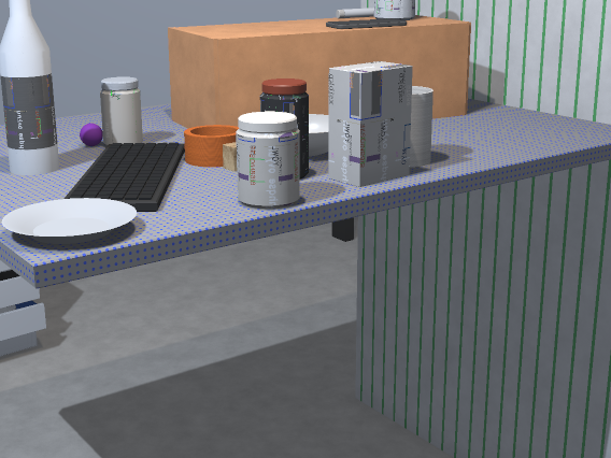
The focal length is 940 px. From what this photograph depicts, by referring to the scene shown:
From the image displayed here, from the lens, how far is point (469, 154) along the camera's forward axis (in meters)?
1.547

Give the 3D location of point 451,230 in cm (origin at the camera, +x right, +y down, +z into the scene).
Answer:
(33.2, 0.4, 216.6)

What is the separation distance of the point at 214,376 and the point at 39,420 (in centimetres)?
51.2

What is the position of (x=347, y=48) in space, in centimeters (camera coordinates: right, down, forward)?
(7.7, -32.6, 170.6)

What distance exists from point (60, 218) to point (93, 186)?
0.113 meters

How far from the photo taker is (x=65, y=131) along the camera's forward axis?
174.2 cm

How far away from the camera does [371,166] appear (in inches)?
53.52

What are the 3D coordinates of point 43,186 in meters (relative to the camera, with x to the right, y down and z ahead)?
(-0.383, -0.062, 1.366)

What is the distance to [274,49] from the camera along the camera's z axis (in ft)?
5.379

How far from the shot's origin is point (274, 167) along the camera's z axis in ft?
4.035

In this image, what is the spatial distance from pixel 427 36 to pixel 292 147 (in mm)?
646

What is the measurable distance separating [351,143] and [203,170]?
0.814 ft

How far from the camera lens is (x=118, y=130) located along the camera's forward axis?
5.204ft

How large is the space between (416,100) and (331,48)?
310mm

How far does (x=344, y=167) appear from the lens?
1369mm

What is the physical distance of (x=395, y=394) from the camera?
2447 mm

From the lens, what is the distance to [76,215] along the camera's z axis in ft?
3.956

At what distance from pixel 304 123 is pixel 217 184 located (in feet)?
0.510
